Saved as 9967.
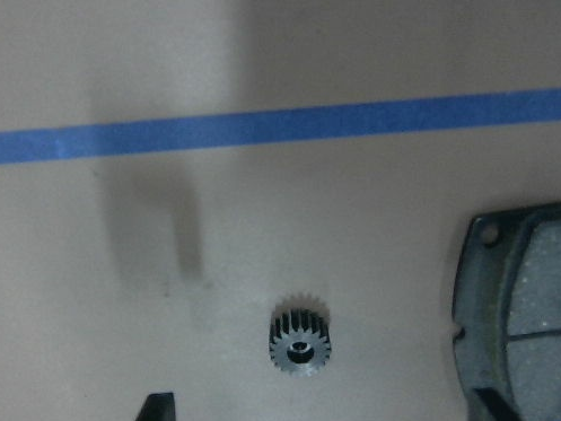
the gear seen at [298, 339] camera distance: 17.8cm
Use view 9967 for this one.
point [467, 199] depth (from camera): 17.0cm
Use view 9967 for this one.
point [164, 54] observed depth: 14.9cm
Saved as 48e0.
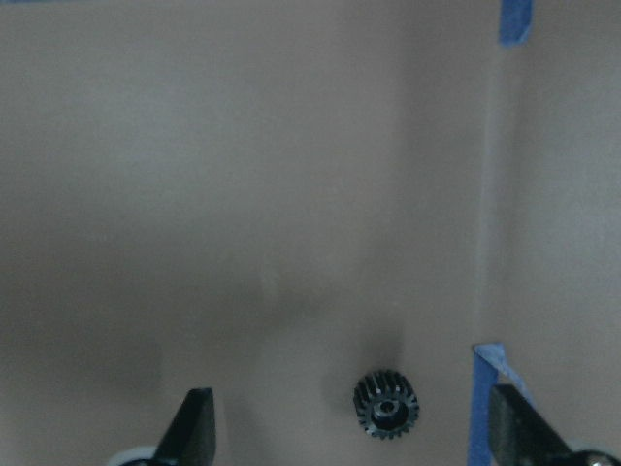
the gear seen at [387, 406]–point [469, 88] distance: 11.2cm
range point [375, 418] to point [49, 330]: 11.6cm
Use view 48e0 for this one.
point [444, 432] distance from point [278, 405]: 6.6cm
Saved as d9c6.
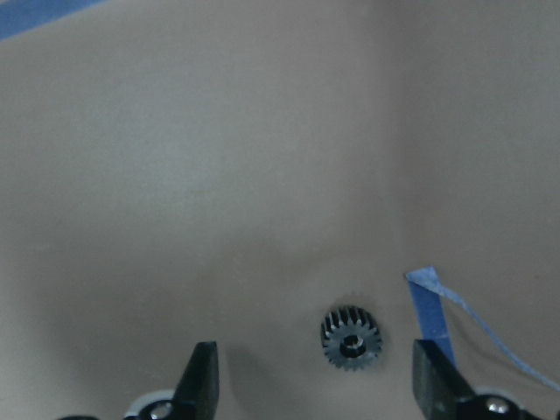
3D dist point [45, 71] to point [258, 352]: 12.6cm
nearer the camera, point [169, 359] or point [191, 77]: point [191, 77]
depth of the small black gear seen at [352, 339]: 15.1cm
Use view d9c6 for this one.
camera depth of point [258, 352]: 16.0cm
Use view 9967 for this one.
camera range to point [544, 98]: 15.7cm
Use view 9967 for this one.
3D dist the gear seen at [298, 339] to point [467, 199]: 7.3cm
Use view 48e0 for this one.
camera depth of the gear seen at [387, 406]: 16.3cm
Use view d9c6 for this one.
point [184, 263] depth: 15.1cm
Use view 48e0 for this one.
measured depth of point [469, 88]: 13.9cm
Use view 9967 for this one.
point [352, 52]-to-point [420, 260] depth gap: 2.9cm
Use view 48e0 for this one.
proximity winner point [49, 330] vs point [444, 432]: point [49, 330]
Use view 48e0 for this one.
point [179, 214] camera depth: 14.2cm
